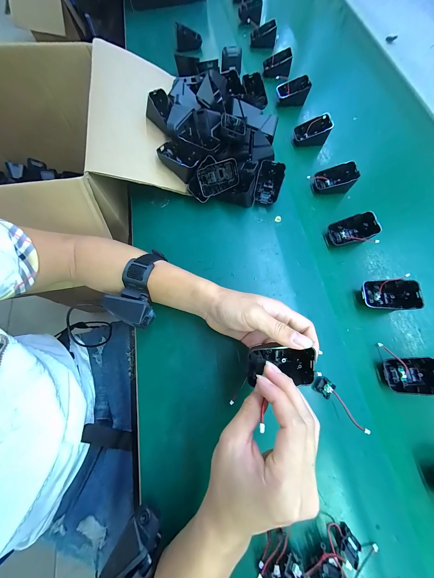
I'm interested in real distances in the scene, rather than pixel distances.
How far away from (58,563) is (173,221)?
4.426ft

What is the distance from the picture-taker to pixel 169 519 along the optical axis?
215 millimetres

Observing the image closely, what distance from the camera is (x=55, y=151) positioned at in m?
0.592

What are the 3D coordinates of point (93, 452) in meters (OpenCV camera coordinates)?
(-0.201, 0.269, 0.335)

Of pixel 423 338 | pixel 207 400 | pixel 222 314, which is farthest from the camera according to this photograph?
pixel 423 338

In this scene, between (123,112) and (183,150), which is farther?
(123,112)

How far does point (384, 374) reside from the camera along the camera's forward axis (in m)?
0.273

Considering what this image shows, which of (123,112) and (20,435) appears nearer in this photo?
(20,435)

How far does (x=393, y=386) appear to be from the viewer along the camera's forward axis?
0.271 m

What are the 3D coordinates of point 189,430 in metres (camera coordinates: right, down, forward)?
(-0.035, 0.182, 0.261)

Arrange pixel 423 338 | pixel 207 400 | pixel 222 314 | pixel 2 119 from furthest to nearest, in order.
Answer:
pixel 2 119 > pixel 423 338 > pixel 207 400 > pixel 222 314

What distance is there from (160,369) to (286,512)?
20.2 centimetres

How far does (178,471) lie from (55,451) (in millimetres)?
159

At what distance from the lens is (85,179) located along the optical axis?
11.76 inches

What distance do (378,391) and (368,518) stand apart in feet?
0.458

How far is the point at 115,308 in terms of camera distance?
0.268 meters

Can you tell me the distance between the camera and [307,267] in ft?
1.079

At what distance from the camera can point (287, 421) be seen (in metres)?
0.148

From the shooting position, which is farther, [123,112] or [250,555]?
[123,112]

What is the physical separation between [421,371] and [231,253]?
31.5cm

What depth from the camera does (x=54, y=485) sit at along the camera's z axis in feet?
0.936

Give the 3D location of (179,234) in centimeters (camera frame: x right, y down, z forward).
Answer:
(-6.8, -10.2, 37.2)

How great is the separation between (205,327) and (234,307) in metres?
0.099
